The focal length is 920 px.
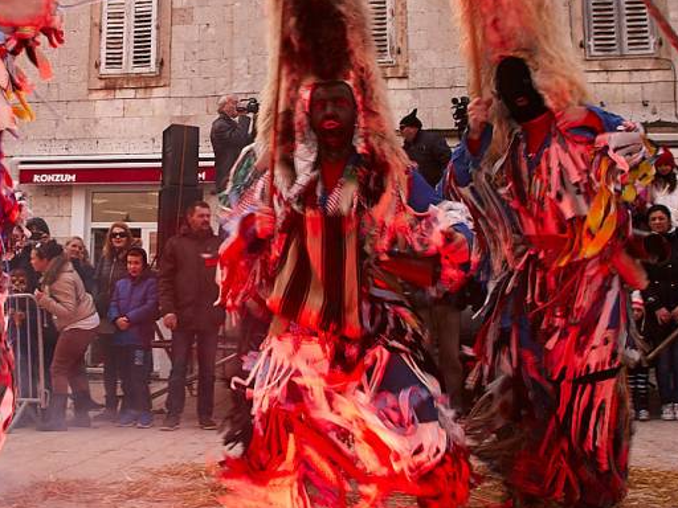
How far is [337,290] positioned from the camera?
3565mm

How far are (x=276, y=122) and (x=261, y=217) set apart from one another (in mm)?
404

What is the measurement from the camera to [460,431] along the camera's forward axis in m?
3.47

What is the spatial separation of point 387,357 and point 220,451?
3240mm

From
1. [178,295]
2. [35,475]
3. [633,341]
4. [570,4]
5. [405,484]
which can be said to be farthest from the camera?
[570,4]

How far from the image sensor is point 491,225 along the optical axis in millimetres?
4286

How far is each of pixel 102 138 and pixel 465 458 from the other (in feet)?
41.9

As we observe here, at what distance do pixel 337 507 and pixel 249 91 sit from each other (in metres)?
11.6

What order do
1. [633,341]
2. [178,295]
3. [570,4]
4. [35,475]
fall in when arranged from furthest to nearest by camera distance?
[570,4]
[178,295]
[35,475]
[633,341]

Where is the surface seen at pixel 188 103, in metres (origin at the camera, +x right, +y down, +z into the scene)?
(-2.45, -2.45, 14.85)

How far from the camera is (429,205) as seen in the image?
3754mm

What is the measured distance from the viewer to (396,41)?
568 inches

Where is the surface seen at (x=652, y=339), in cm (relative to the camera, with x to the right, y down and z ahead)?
(282, 77, 836)

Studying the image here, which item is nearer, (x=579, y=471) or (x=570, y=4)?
(x=579, y=471)

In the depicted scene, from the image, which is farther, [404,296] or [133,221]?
[133,221]

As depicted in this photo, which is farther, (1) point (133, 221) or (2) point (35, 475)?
(1) point (133, 221)

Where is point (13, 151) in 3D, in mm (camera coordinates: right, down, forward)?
(-5476, -1731, 15335)

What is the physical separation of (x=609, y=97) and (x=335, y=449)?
38.5 feet

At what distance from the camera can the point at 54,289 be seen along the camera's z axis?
8623 mm

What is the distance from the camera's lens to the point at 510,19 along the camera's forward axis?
171 inches

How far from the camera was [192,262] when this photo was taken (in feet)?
28.3

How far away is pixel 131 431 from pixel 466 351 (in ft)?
13.2

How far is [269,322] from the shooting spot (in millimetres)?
3818
